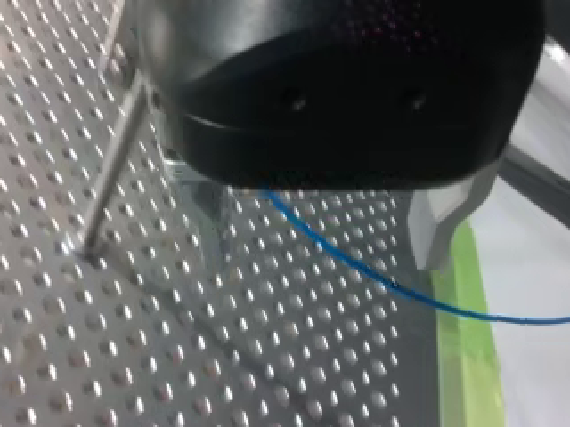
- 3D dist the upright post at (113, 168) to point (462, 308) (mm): 269
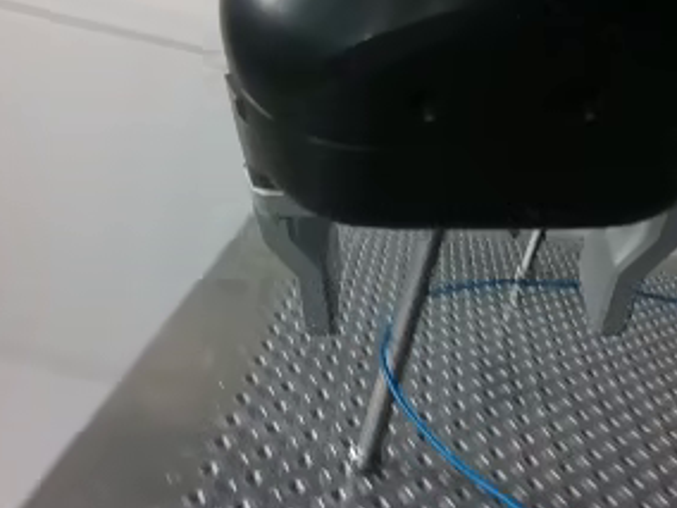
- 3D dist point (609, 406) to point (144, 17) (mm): 998
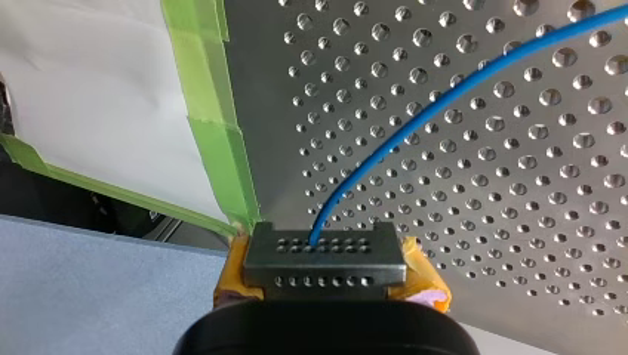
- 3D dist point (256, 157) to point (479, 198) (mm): 155
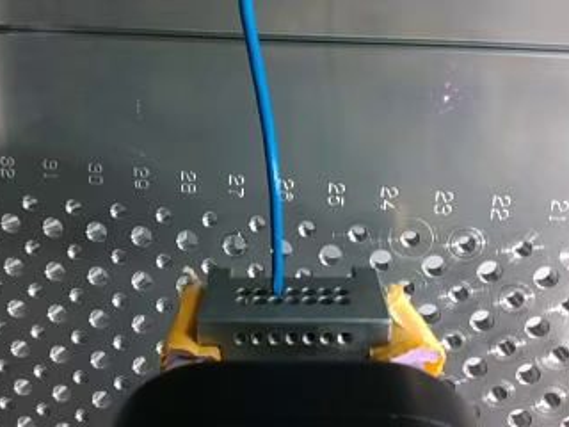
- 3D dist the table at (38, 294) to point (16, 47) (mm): 105
